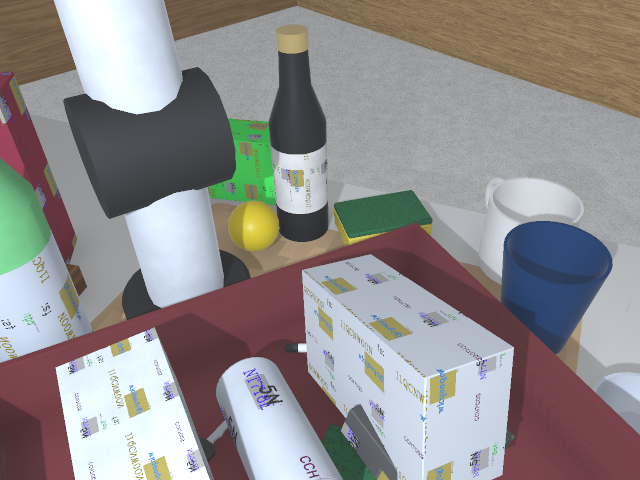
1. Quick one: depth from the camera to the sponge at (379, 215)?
Approximately 633 mm
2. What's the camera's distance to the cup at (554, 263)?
Approximately 515 mm
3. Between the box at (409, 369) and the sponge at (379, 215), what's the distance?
Approximately 331 mm
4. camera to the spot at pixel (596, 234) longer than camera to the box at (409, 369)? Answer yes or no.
Yes
